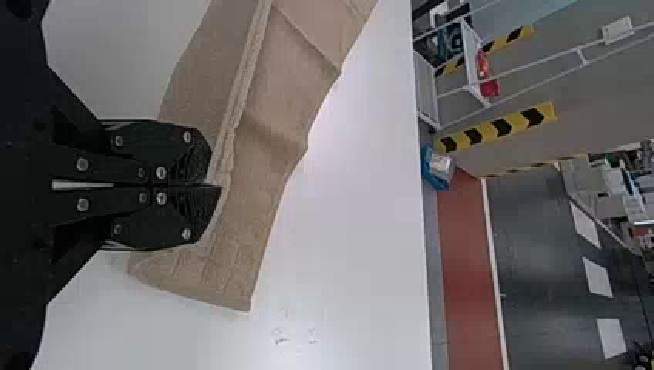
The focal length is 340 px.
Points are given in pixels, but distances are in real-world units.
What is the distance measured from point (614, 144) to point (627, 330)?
6.419 meters

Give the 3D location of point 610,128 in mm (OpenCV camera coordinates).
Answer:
(1770, -350, 2112)

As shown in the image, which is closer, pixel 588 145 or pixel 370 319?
pixel 370 319

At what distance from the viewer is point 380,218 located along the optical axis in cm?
55.8

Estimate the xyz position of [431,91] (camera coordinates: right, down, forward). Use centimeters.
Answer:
(75.6, -70.2, 255.1)

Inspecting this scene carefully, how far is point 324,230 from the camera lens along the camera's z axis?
0.464 meters

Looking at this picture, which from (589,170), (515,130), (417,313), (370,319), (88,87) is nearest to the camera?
(88,87)

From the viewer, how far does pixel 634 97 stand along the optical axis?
181.0 centimetres

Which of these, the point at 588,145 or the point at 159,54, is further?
the point at 588,145

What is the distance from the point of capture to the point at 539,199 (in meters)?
4.363

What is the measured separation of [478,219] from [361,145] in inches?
101.85

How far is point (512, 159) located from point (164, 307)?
9.085 feet

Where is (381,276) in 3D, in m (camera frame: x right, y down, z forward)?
(0.078, 0.146, 0.525)

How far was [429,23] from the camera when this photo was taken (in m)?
2.846

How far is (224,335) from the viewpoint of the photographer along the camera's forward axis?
336mm

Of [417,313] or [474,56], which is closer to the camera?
[417,313]

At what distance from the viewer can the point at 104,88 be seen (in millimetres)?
311

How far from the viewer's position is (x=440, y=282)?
216.3 cm

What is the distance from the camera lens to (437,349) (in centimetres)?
195.9

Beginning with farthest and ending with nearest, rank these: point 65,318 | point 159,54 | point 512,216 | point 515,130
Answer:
point 512,216
point 515,130
point 159,54
point 65,318

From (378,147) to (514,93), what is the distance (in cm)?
197.0

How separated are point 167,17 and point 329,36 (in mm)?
259

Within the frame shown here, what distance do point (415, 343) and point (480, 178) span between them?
9.055 feet
